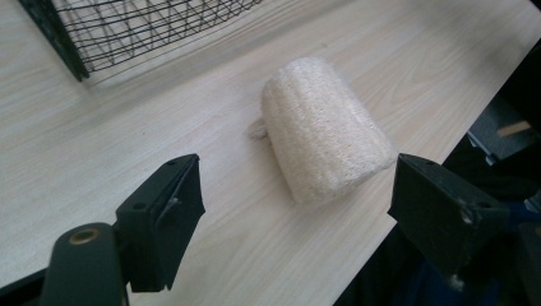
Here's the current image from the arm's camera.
**Question:** Let me know whether the loofah sponge at (333, 148) exceeds 3.4 cm in width. Format: JSON
**Answer:** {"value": true}

**Question:** Please report the distance between the lens and the loofah sponge at (333, 148). Answer in cm. Format: JSON
**Answer:** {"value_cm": 14.3}

